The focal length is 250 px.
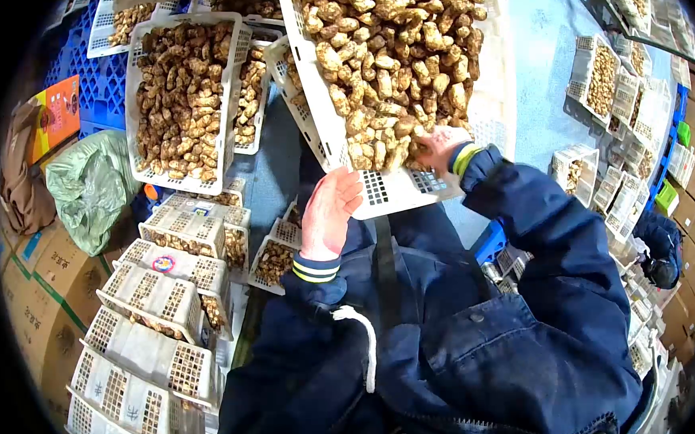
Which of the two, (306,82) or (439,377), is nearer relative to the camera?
(439,377)

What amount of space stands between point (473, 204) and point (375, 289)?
0.733ft

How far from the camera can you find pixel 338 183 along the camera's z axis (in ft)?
1.258

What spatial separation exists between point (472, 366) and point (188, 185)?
73.1cm

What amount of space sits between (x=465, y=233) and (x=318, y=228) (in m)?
1.336

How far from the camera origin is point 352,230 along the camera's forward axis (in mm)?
592

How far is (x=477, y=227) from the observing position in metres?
1.388

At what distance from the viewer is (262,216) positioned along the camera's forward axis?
1.191 m

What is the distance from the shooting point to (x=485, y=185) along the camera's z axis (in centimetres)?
32.6

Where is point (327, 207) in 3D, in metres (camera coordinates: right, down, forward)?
(-0.027, -0.013, 0.339)

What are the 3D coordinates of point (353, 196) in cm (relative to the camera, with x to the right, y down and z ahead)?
(1.0, -3.3, 39.3)

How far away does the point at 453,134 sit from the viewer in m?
0.395

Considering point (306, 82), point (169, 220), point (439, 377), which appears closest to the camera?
point (439, 377)

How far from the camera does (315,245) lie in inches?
13.27

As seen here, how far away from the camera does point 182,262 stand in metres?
0.673

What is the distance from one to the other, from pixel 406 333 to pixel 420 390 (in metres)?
0.073

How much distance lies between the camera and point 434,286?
0.386 meters

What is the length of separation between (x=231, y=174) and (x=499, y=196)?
1122 mm

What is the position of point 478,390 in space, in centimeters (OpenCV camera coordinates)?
(9.5, 13.2, 13.1)

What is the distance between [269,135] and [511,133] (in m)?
0.947

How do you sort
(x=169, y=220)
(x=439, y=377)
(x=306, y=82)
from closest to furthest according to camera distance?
1. (x=439, y=377)
2. (x=306, y=82)
3. (x=169, y=220)
